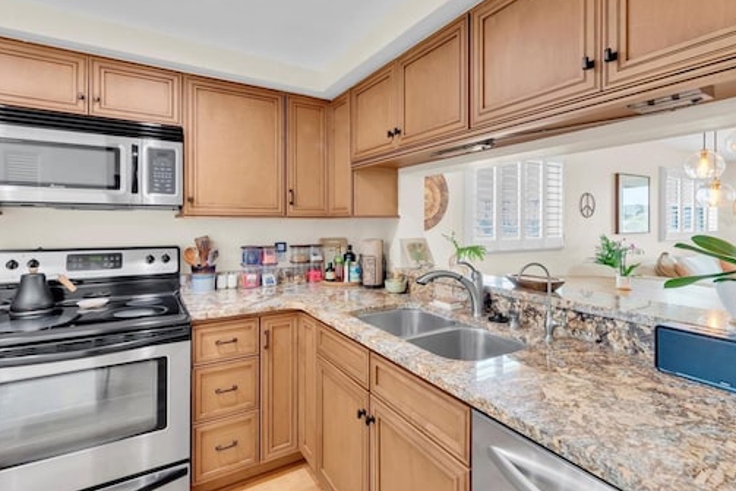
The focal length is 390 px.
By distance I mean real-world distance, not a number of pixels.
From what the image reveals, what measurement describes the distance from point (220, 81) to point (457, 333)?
76.3 inches

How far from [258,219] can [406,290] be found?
113 cm

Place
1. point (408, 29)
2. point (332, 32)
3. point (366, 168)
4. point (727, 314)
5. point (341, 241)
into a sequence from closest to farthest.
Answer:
1. point (727, 314)
2. point (408, 29)
3. point (332, 32)
4. point (366, 168)
5. point (341, 241)

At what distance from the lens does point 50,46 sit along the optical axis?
190 cm

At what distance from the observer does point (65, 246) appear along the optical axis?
2.22m

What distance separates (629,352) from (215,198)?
6.98 ft

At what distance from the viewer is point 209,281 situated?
247 cm

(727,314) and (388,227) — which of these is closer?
(727,314)

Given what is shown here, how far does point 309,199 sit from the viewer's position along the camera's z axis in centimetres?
259

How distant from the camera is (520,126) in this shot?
1.34 m

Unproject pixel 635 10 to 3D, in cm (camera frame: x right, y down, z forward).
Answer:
(72, -64, 99)

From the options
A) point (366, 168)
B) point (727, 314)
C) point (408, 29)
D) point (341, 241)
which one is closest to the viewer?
point (727, 314)

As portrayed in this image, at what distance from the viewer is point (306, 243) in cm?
287

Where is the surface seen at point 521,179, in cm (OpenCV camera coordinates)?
(117, -51, 289)

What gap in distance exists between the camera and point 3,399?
1.59 metres

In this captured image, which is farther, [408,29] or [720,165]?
[720,165]

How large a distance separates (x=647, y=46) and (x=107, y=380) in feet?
7.48

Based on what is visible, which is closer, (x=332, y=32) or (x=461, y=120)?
(x=461, y=120)

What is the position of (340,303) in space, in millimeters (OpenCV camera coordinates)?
(-144, 300, 2096)

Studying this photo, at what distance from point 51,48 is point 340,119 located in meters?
1.50

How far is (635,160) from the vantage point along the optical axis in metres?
2.49

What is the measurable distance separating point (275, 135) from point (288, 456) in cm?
189

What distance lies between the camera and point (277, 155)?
2.47 metres
